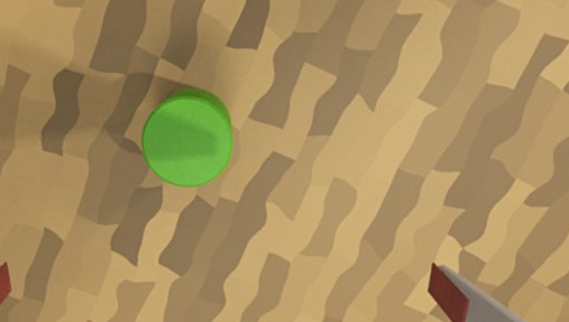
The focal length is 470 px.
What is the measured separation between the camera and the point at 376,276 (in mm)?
274

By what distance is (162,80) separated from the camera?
23.6 cm

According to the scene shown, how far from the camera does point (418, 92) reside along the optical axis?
0.25 m

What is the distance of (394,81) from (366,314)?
0.432 ft

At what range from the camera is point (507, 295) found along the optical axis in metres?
0.29

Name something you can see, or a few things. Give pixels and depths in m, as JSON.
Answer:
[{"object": "cylinder", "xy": [189, 138], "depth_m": 0.194}]

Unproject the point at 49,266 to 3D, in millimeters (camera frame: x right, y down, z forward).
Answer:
(-133, 60, 249)

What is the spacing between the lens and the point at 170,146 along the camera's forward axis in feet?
0.64

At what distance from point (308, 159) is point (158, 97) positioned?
0.276ft

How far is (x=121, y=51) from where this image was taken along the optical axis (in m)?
0.23

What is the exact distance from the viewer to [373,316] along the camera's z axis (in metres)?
0.28

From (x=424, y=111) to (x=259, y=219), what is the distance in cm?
10.1

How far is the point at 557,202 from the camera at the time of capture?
27.6 cm

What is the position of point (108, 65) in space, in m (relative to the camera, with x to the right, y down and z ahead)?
(-0.089, -0.048, 0.231)
